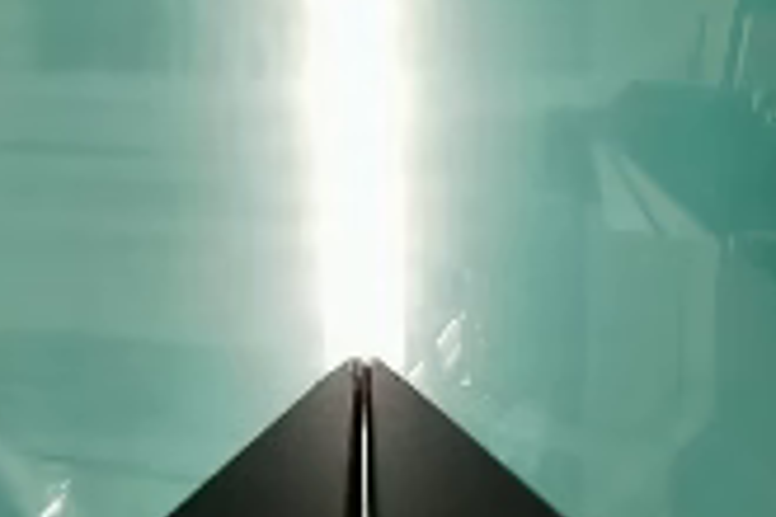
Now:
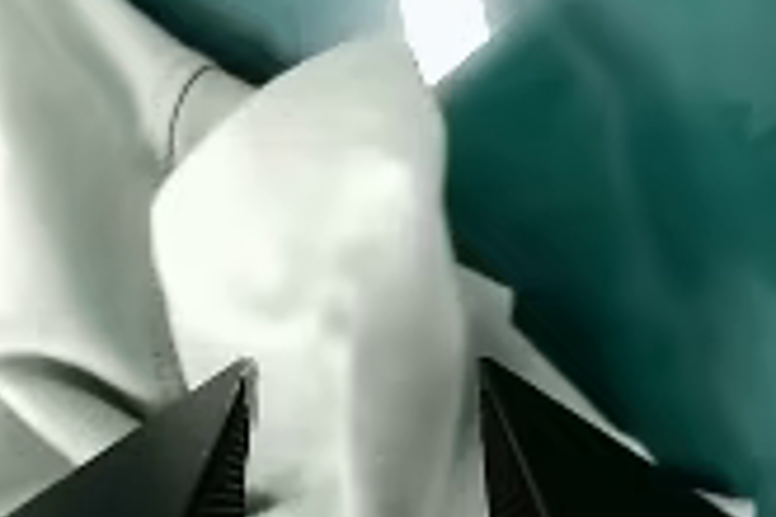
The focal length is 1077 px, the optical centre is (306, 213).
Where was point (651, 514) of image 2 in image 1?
on the gripper
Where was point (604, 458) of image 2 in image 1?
on the gripper
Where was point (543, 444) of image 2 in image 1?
on the gripper
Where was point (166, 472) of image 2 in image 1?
on the gripper
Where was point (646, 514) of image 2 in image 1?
on the gripper
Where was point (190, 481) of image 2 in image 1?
on the gripper
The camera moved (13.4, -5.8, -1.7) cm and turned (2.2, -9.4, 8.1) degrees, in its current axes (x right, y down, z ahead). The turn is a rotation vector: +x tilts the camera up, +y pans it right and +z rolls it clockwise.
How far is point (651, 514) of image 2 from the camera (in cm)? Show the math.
In image 1: it moves with the camera, so can't triangulate
Estimated depth ~ 11.1 cm
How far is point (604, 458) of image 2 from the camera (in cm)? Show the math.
In image 1: it moves with the camera, so can't triangulate
Estimated depth ~ 12.5 cm
